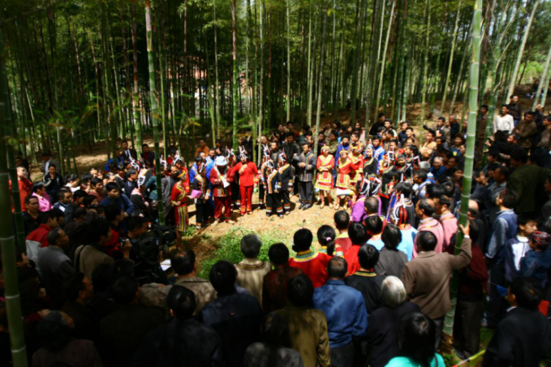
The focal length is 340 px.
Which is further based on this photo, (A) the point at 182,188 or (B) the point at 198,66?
(B) the point at 198,66

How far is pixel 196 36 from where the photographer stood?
12047mm

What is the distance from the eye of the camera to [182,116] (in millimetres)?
2365

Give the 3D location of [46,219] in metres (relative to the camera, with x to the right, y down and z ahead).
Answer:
(-2.40, 0.38, 3.51)

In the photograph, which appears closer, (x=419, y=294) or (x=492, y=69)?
(x=419, y=294)

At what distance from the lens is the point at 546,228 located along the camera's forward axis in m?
2.98

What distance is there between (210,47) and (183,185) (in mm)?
8778

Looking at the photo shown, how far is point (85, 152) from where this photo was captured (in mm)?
14156

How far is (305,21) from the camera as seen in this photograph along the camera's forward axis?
40.3 feet

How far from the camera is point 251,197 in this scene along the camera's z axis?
7273 millimetres

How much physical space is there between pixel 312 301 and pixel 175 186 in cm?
425

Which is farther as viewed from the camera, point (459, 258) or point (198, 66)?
point (198, 66)

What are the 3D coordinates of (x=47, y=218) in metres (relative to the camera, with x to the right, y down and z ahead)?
(-2.39, 0.37, 3.52)

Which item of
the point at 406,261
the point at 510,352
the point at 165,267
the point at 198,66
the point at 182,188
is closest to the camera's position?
the point at 510,352

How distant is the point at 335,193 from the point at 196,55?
9.87 metres

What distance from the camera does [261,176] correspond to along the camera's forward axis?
720 cm

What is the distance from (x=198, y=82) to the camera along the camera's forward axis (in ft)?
52.1

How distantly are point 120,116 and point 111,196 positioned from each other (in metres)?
6.25

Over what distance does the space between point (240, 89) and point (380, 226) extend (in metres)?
15.7

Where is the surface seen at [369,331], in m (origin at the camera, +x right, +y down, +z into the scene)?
(0.62, 0.97, 2.20)

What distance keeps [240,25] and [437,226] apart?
10725 millimetres

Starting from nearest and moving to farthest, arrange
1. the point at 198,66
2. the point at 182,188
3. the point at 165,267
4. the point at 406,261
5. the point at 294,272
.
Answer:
1. the point at 294,272
2. the point at 406,261
3. the point at 165,267
4. the point at 182,188
5. the point at 198,66

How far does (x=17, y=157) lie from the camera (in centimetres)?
659
